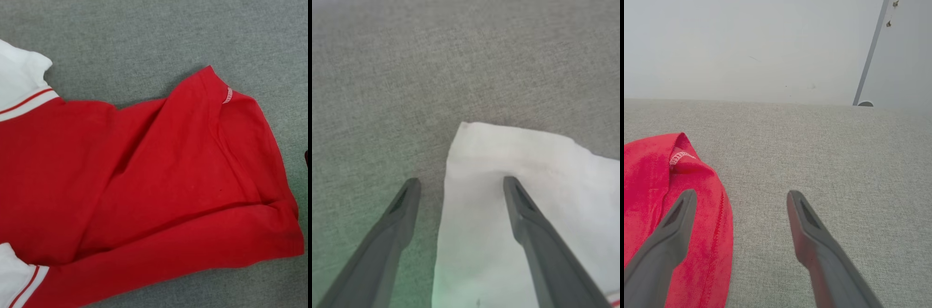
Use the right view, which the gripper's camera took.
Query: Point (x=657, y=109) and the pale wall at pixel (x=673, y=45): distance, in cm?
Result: Around 25.2 centimetres.
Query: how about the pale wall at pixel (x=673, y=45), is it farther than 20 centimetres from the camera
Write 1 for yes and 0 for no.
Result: 1
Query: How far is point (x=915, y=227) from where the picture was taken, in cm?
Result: Point (x=915, y=227) sits about 21.2 centimetres away.
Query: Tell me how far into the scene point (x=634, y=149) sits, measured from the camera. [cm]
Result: Approximately 19.6 centimetres.
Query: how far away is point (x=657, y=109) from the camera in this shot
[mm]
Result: Close to 335 millimetres.
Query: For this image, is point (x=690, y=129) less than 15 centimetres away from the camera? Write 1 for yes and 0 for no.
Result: 0
